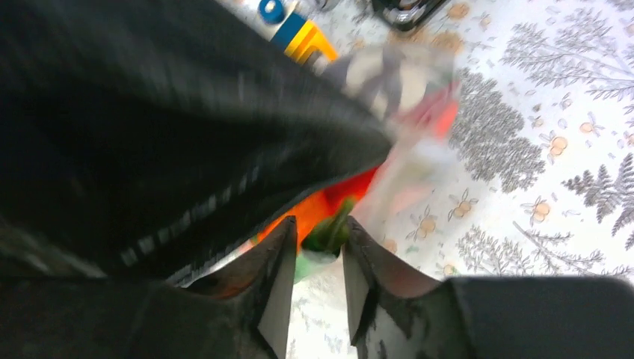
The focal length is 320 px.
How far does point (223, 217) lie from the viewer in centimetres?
7.9

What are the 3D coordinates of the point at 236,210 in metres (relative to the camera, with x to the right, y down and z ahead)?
(-0.021, 0.007, 0.081)

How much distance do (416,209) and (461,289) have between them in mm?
283

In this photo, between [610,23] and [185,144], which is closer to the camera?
[185,144]

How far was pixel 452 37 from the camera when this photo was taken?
32.5 cm

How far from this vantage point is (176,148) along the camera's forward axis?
0.199 ft

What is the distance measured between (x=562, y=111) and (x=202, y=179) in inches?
12.82

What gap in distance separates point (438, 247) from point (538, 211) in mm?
88

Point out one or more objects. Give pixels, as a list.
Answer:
- green pod (329,230)

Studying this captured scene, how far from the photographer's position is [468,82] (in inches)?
12.27

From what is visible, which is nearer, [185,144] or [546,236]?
[185,144]

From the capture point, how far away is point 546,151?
280 mm

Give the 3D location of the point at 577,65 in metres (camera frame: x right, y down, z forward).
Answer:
(0.229, -0.105, 0.285)

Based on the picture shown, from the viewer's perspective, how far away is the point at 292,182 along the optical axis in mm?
89

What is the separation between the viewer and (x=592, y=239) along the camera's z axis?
257mm

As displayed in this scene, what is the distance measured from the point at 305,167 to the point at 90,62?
0.172 feet

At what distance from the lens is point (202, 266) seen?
83 millimetres

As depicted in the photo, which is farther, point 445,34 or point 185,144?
point 445,34
